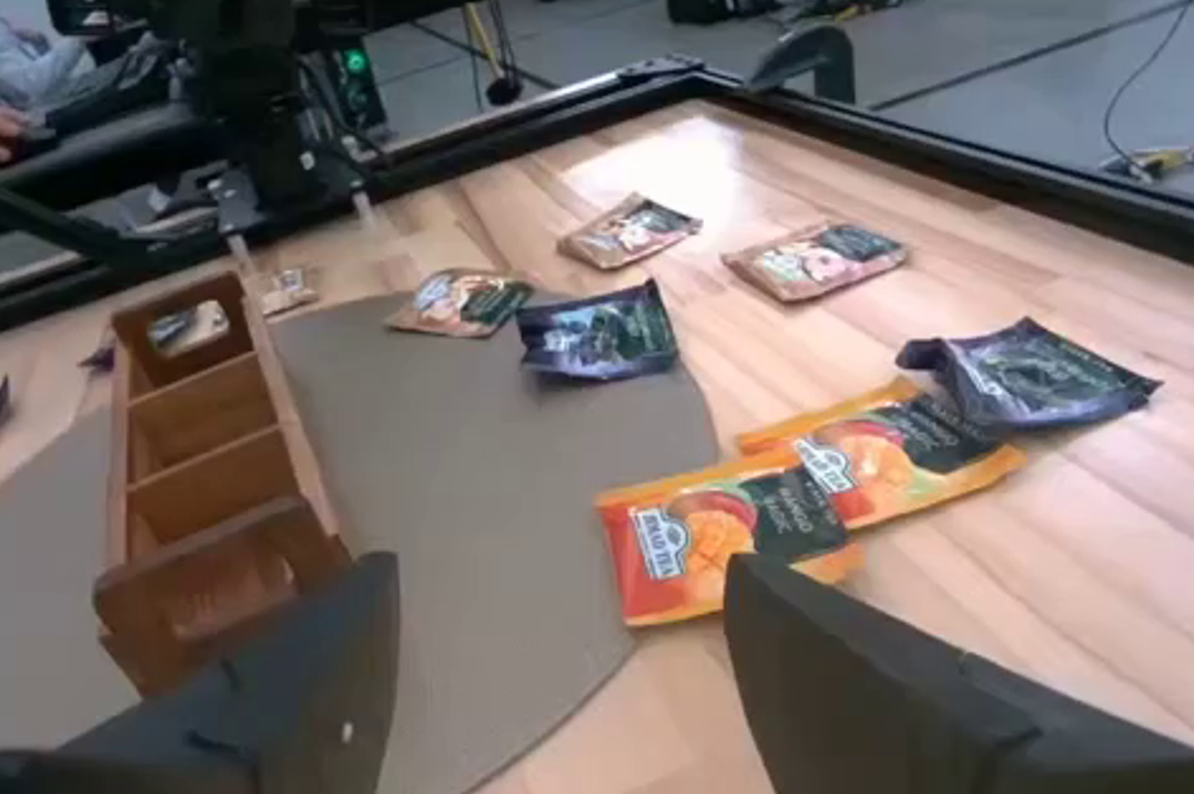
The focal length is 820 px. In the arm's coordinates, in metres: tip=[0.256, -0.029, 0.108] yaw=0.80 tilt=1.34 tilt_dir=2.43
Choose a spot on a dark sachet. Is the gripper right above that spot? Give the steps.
Dark sachet: at (598, 337)
Spot straight below the gripper: below the image
Error right in the image ≈ 0.012 m
Error up in the image ≈ 0.282 m
Image right, in the arm's axes = (cos(yaw), sin(yaw)) = (cos(0.80), sin(0.80)) = (0.697, 0.717)
Image up, in the arm's axes = (-sin(yaw), cos(yaw)) = (-0.717, 0.697)
Move = error right * image right + error up * image up = 0.012 * (0.697, 0.717) + 0.282 * (-0.717, 0.697) = (-0.194, 0.205) m
Target = tip + move = (0.256, -0.029) + (-0.194, 0.205) = (0.062, 0.176) m
Length of the move = sqrt((-0.194)^2 + 0.205^2) = 0.282 m
Lined up (within 0.02 m)? 0.282 >= 0.02, so no
